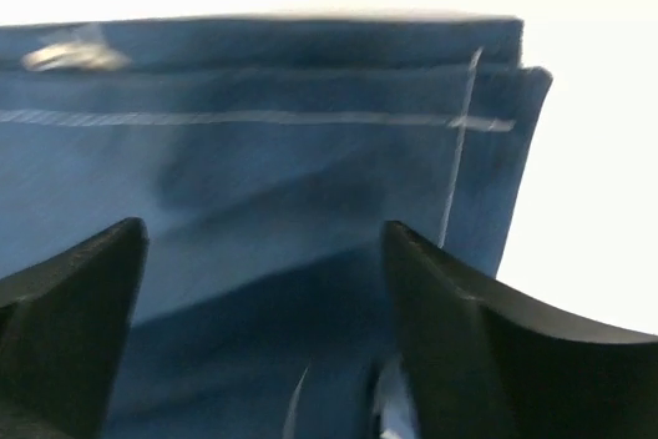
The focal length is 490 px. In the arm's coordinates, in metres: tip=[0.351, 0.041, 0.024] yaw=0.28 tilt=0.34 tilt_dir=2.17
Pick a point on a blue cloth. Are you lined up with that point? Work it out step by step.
Blue cloth: pixel (244, 159)
Going straight down, the gripper lands at: (262, 224)
Gap right in the picture ≈ -0.006 m
Gap up in the picture ≈ 0.020 m
Picture right, in the arm's axes = (cos(yaw), sin(yaw)) = (cos(0.28), sin(0.28)) = (0.961, 0.276)
Picture up, in the arm's axes = (-sin(yaw), cos(yaw)) = (-0.276, 0.961)
Move = gap right × picture right + gap up × picture up = -0.006 × (0.961, 0.276) + 0.020 × (-0.276, 0.961) = (-0.011, 0.018) m
Goal = tip + move = (0.351, 0.041) + (-0.011, 0.018) = (0.340, 0.059) m
Distance to move = √((-0.011)² + 0.018²) = 0.021 m
Lined up (within 0.02 m)? 0.021 ≥ 0.02, so no
